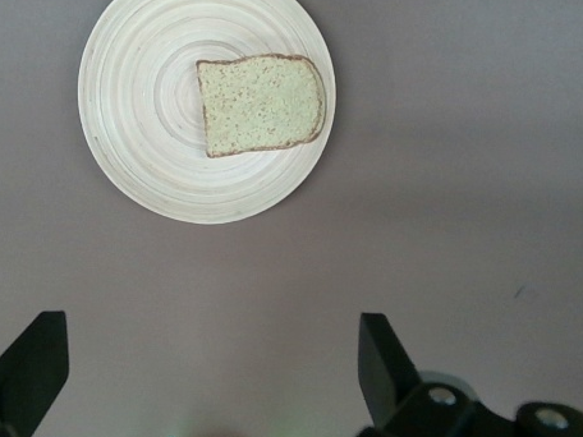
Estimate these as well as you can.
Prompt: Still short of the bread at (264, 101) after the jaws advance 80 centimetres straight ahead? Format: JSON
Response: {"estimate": false}

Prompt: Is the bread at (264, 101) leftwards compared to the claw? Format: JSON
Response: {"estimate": false}

